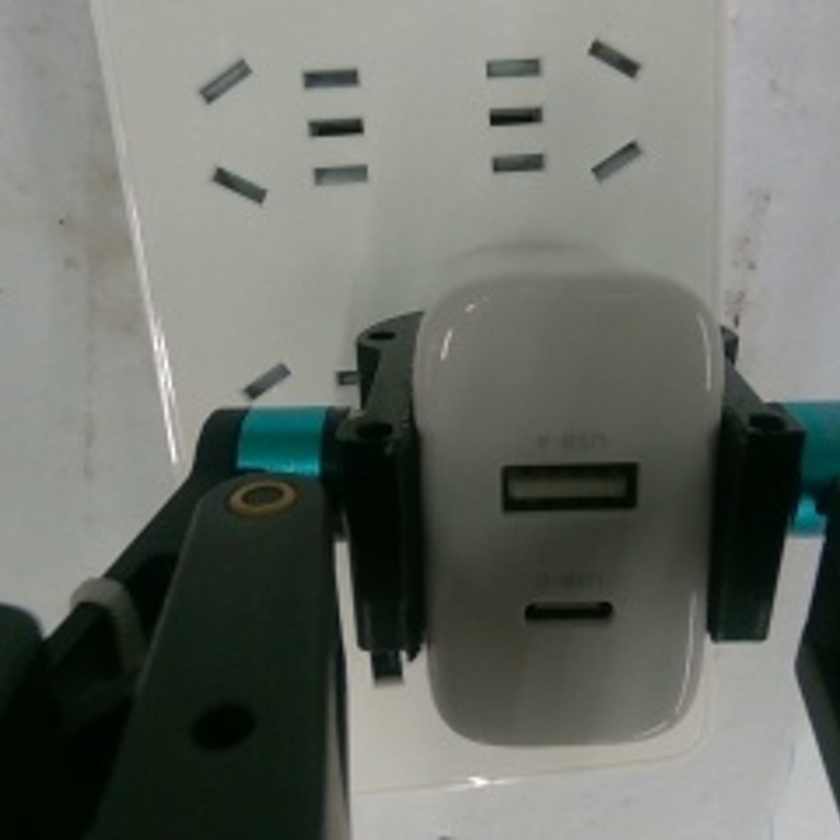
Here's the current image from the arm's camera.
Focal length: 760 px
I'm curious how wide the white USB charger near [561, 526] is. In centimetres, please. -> Around 3 cm
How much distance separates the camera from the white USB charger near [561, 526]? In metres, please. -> Around 0.08 m
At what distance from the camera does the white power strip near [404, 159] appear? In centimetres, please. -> Around 11 cm
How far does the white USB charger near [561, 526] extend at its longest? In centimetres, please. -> Around 5 cm
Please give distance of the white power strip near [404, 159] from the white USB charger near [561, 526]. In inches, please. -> Around 2 in
